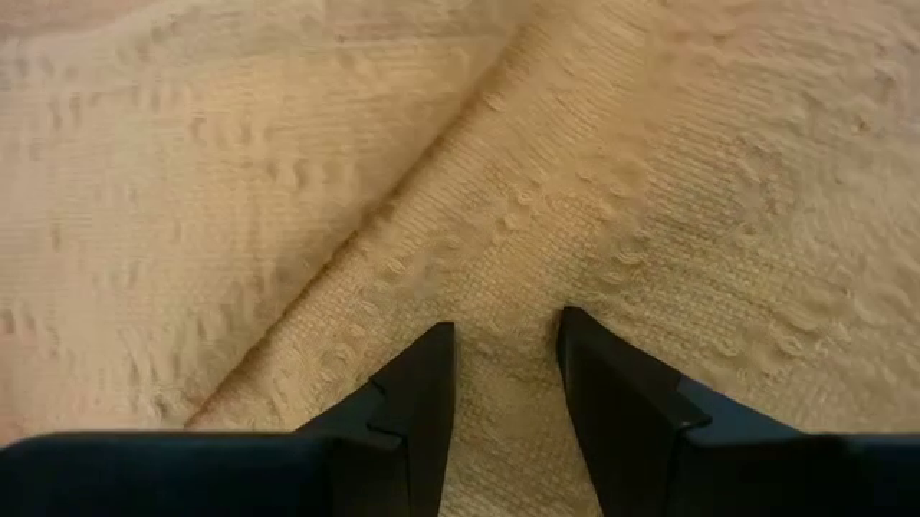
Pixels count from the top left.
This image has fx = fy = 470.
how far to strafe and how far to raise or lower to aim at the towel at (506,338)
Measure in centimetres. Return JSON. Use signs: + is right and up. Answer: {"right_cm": -0.1, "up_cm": 0.4}
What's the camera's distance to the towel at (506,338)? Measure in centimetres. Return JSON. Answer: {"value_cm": 10.4}
